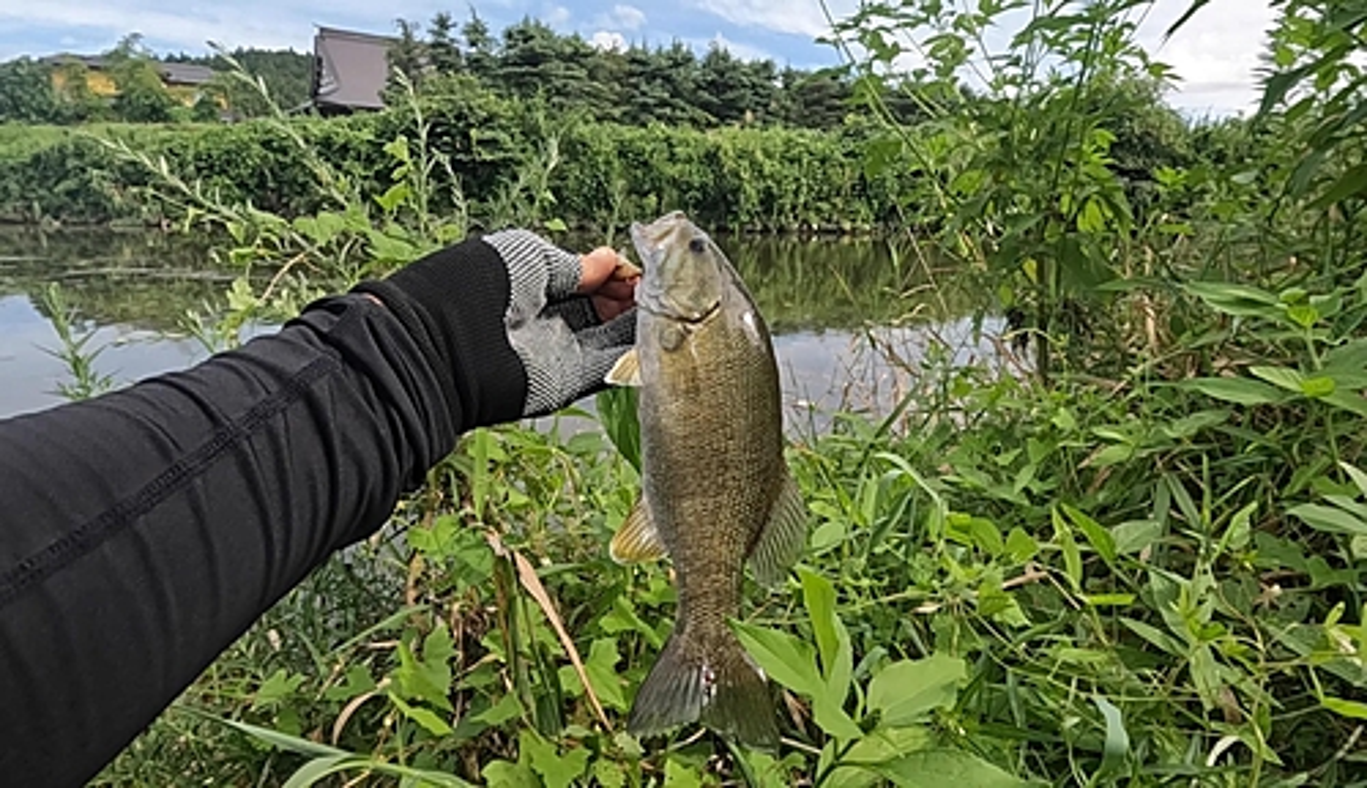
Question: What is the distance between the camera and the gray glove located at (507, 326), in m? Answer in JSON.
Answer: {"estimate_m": 0.846}

